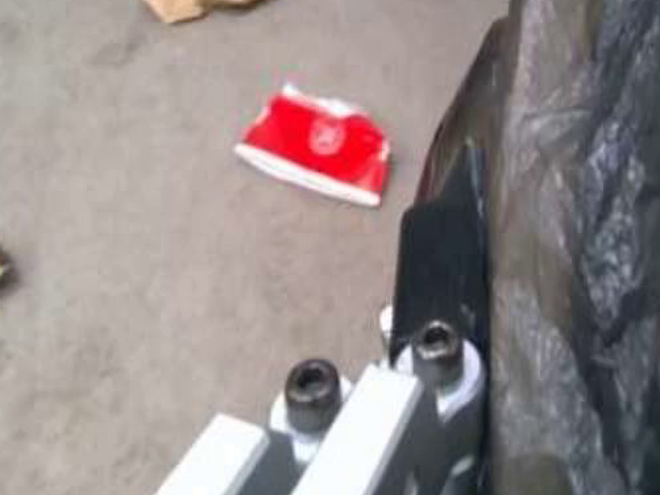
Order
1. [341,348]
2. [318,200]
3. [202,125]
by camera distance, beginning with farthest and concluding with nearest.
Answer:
[202,125] → [318,200] → [341,348]

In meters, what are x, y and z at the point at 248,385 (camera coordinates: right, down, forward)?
(-0.062, 0.081, 0.543)

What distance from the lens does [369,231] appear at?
0.611 m

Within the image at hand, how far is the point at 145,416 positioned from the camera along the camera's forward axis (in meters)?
0.543

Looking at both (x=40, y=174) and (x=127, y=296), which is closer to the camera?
(x=127, y=296)

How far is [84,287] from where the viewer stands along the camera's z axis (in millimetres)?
629

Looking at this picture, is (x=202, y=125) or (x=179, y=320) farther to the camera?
(x=202, y=125)

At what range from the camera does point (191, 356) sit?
568mm

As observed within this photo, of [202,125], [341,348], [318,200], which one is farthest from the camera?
[202,125]

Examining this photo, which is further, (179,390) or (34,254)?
(34,254)

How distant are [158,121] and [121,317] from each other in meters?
0.213

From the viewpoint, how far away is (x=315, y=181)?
0.646 m

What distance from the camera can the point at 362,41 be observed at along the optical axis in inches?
30.78

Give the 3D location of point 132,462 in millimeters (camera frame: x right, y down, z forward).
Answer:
(-142, 118, 522)

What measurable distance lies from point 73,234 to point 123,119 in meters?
0.138

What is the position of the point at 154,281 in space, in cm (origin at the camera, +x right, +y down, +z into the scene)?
(-15.3, 2.1, 61.9)

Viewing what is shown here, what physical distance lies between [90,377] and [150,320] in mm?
56

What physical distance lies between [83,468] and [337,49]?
0.437m

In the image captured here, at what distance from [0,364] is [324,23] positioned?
44.5 cm

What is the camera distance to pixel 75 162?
2.411 ft

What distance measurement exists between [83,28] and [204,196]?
34.8 cm

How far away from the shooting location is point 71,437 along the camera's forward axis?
21.38 inches

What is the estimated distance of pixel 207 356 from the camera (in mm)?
566
